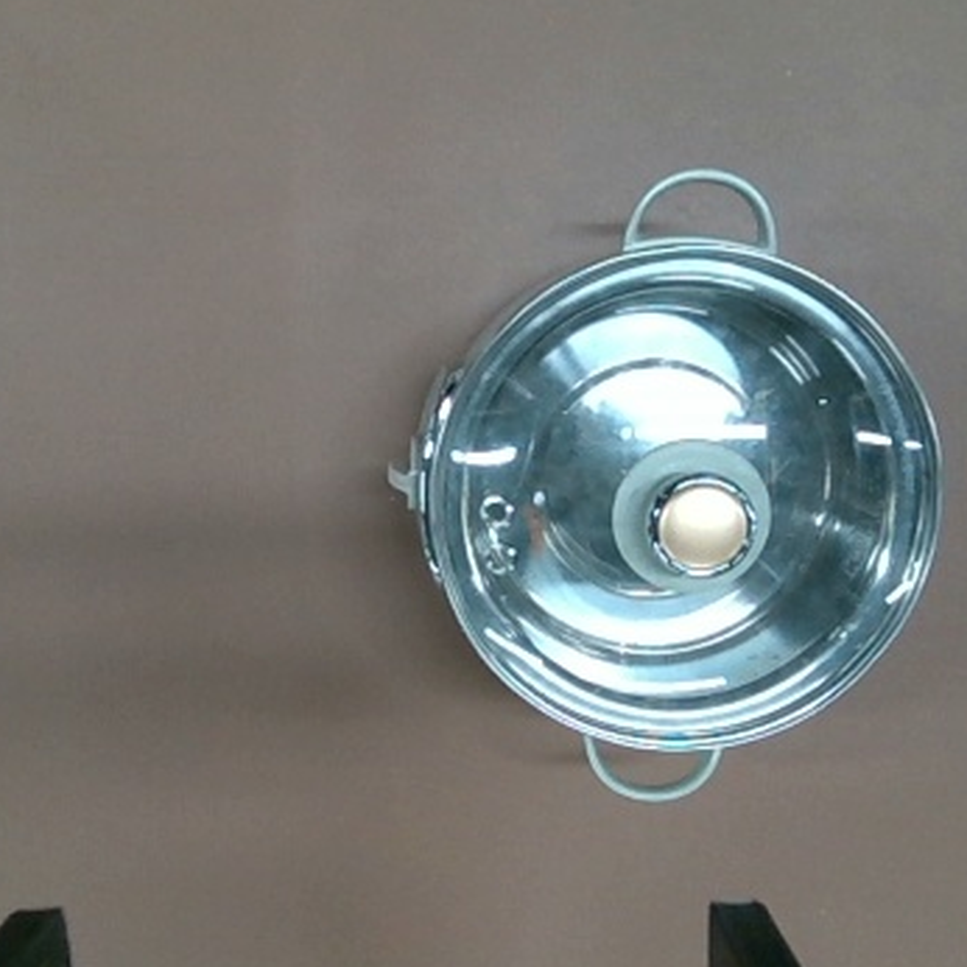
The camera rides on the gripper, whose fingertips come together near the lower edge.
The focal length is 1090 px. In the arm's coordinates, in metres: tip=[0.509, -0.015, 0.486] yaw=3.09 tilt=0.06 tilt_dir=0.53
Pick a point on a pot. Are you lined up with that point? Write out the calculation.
Pot: pixel (669, 482)
Going straight down, the gripper lands at: (474, 532)
Error right in the picture ≈ 0.087 m
Error up in the picture ≈ 0.033 m
Picture right, in the arm's axes = (cos(yaw), sin(yaw)) = (cos(3.09), sin(3.09)) = (-0.999, 0.052)
Picture up, in the arm's axes = (-sin(yaw), cos(yaw)) = (-0.052, -0.999)
Move = error right × picture right + error up × picture up = 0.087 × (-0.999, 0.052) + 0.033 × (-0.052, -0.999) = (-0.089, -0.028) m
Target = tip + move = (0.509, -0.015) + (-0.089, -0.028) = (0.420, -0.043) m
Distance to move = √((-0.089)² + (-0.028)²) = 0.093 m
Lined up (within 0.02 m)? 0.093 ≥ 0.02, so no
